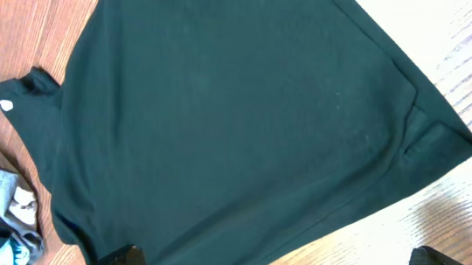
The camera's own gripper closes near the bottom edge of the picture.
fingertip-to-shirt at [227, 131] distance (meters): 0.256
